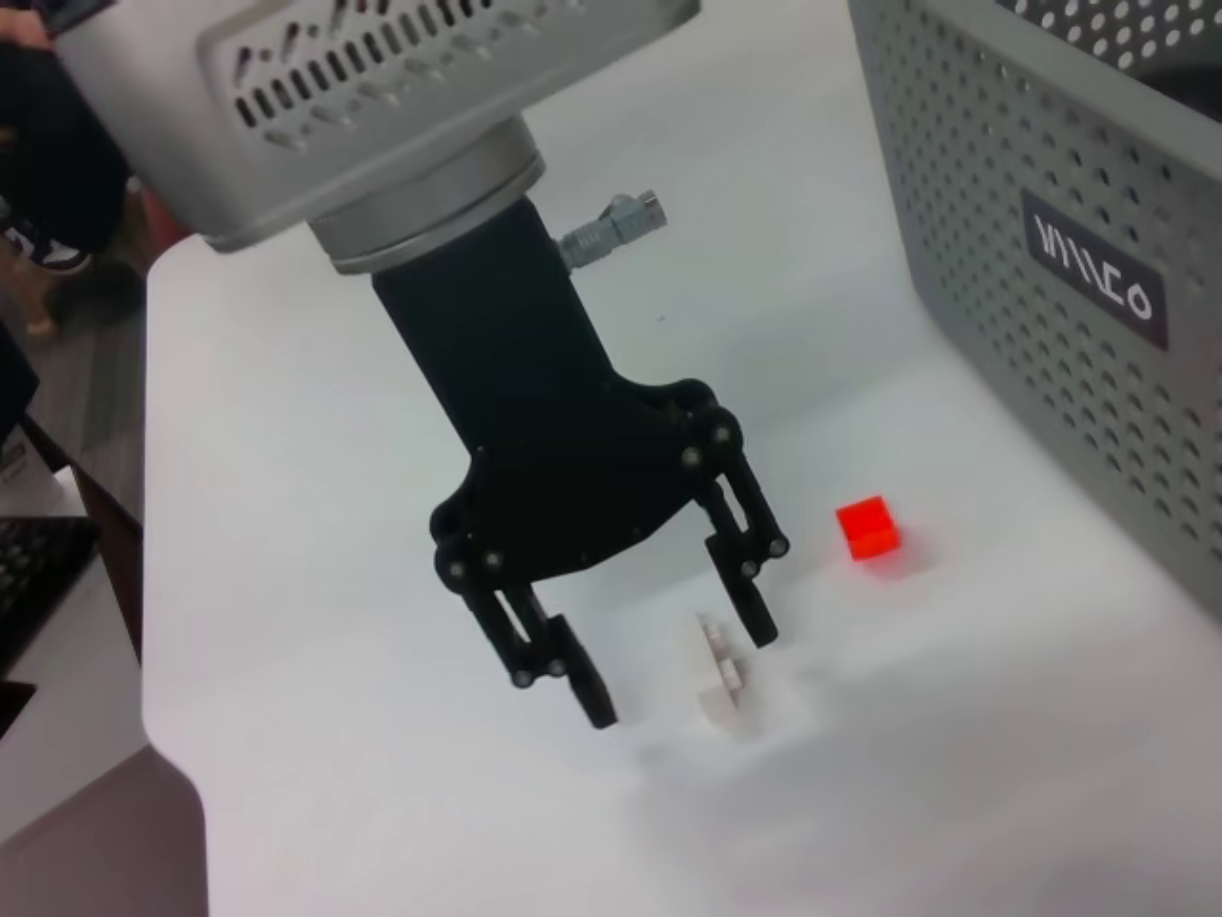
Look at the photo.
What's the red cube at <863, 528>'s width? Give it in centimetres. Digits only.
1.5

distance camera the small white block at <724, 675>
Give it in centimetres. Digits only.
35.3

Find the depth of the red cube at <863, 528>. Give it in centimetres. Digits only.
36.8

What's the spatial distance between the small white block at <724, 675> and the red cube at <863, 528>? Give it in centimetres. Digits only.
6.5

